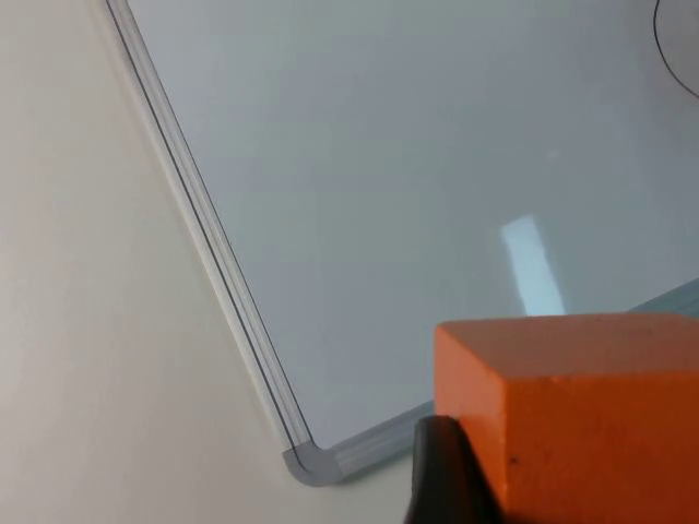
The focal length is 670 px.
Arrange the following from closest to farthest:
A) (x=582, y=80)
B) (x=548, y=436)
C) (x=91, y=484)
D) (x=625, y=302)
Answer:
1. (x=548, y=436)
2. (x=91, y=484)
3. (x=625, y=302)
4. (x=582, y=80)

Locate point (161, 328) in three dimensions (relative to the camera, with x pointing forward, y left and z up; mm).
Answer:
(362, 104, -29)

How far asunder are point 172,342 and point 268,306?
0.055 m

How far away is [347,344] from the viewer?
0.363m

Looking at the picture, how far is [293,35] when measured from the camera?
0.398 metres

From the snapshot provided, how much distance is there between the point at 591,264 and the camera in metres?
0.378

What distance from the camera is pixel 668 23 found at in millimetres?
410

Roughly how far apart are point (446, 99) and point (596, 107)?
89mm

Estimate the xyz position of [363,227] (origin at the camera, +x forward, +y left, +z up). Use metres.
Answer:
(0.376, -0.006, 0.026)

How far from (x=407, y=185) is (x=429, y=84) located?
6.3cm

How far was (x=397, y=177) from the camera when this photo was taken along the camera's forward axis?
38.2 cm

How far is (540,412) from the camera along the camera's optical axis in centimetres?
9.2

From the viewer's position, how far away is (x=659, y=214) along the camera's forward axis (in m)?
0.386

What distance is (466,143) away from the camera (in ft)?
1.273

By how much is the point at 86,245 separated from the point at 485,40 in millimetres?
258

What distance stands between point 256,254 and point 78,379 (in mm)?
113

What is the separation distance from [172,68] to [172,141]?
45mm

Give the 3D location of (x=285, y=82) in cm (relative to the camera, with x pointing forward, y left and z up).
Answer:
(39.1, 3.9, 11.2)

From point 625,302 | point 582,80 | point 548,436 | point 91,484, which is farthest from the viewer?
point 582,80

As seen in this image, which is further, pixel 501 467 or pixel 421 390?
pixel 421 390

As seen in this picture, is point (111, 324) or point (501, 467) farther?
point (111, 324)

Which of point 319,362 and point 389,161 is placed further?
point 389,161

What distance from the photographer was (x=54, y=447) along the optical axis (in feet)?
1.137
